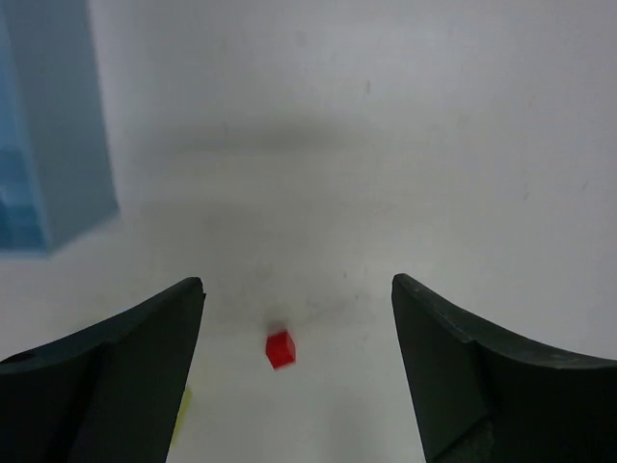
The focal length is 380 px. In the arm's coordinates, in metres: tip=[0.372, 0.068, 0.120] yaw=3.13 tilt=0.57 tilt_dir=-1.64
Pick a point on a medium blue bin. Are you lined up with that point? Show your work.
Medium blue bin: pixel (56, 183)
Spot straight below the gripper: (297, 219)
Error right in the image ≈ -0.112 m
Error up in the image ≈ 0.033 m
Image right, in the arm's axes = (cos(yaw), sin(yaw)) = (cos(3.13), sin(3.13)) = (-1.000, 0.012)
Image up, in the arm's axes = (-sin(yaw), cos(yaw)) = (-0.012, -1.000)
Move = error right × image right + error up × image up = -0.112 × (-1.000, 0.012) + 0.033 × (-0.012, -1.000) = (0.112, -0.034) m
Target = tip + move = (0.372, 0.068) + (0.112, -0.034) = (0.484, 0.034) m
Distance to move = √(0.112² + (-0.034)²) = 0.117 m
Lined up (within 0.02 m)? 0.117 ≥ 0.02, so no
